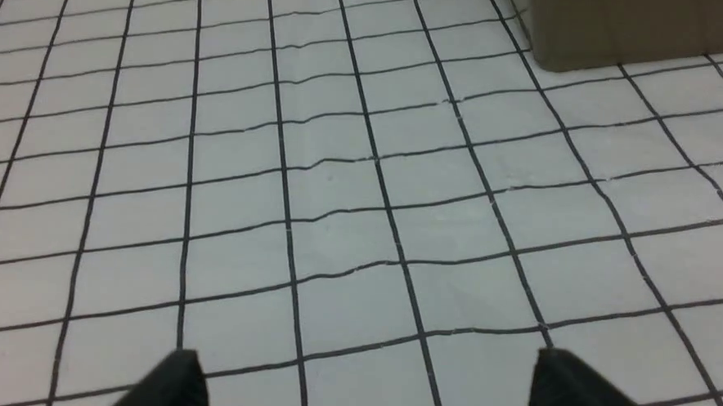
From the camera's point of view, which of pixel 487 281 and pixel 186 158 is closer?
pixel 487 281

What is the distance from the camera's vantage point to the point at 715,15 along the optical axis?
1.314 feet

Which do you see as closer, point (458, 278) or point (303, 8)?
point (458, 278)

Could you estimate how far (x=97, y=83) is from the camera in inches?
17.70

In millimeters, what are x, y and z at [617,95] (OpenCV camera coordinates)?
(138, -58, 403)

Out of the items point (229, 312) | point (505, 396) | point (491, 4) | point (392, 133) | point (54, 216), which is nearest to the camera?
point (505, 396)

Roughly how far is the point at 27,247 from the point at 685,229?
0.977 feet

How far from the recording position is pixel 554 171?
14.12 inches

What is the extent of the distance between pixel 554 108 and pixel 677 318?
0.147 m

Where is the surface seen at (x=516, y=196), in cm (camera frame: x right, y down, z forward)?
(7.3, -0.3, 34.8)

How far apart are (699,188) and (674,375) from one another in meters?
0.109

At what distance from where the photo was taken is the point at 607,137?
0.375m

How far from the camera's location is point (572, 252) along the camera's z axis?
31.8 centimetres

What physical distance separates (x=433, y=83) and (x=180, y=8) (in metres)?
0.201

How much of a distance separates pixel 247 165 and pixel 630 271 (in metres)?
0.191

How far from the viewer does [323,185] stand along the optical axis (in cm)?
36.4

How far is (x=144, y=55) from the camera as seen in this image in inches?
18.53

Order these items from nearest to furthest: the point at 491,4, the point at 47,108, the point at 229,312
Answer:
the point at 229,312 < the point at 47,108 < the point at 491,4

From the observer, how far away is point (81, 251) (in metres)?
0.341

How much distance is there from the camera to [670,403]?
26.1cm

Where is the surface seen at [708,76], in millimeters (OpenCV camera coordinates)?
(190, -70, 411)

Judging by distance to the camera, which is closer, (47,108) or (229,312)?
(229,312)
